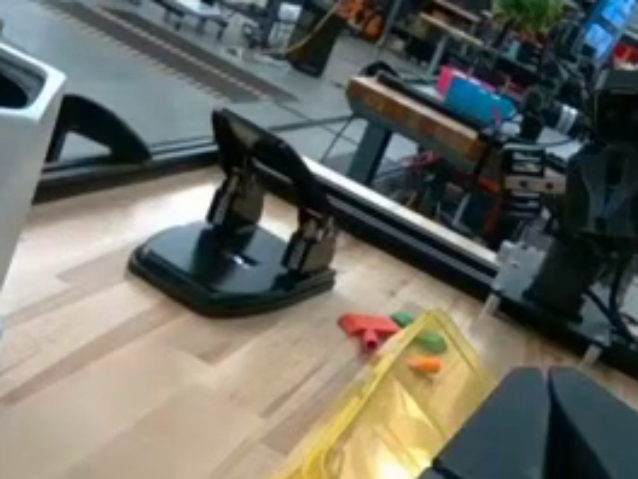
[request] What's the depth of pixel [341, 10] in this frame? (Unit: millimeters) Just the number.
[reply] 5304
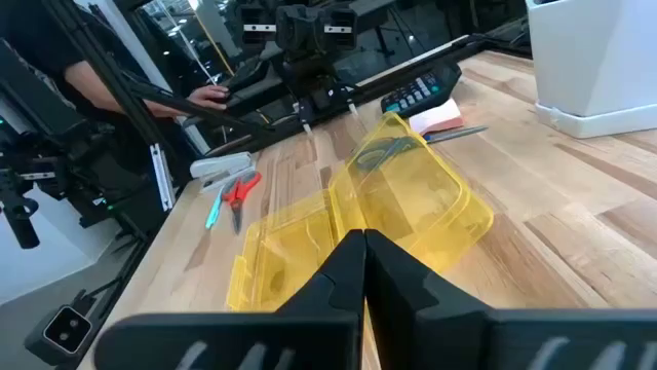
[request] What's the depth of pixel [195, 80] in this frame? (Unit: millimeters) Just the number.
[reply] 3633
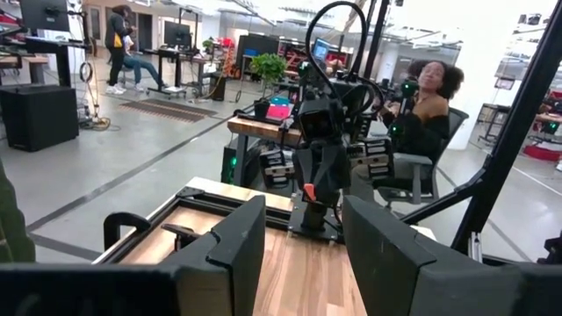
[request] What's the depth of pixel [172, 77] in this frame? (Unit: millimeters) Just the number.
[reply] 5528
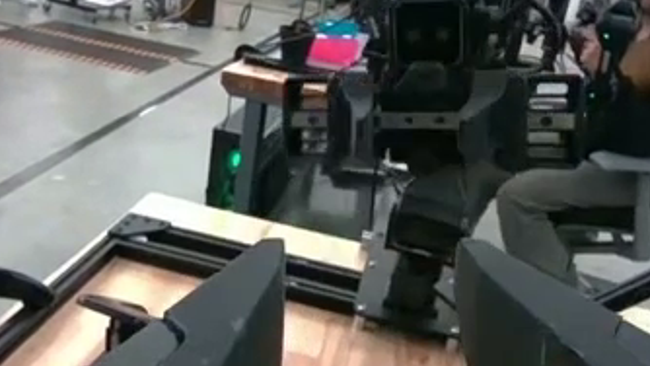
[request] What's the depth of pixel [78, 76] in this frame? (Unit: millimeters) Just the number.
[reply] 4265
